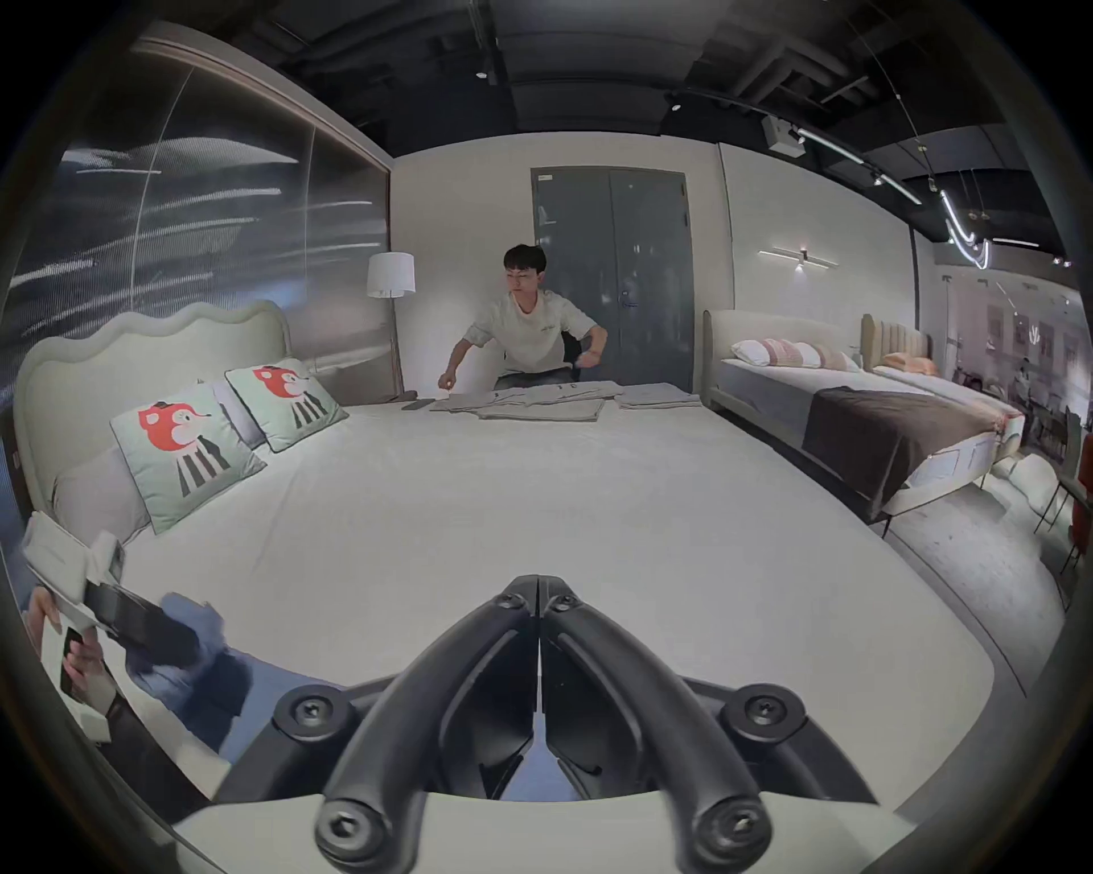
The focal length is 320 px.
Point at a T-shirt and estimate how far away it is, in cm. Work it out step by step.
Pixel: (529, 338)
Opposite edges: (495, 301), (564, 361)
Apparent span = √((564 − 495)² + (361 − 301)²) = 91 px
Physical span ≈ 49.6 cm
Distance from the camera = focal length × physical span ÷ apparent span = 320 × 49.6 ÷ 91 = 174.4 cm
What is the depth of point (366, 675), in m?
0.225
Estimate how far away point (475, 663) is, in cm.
6.2
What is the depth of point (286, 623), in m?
0.263
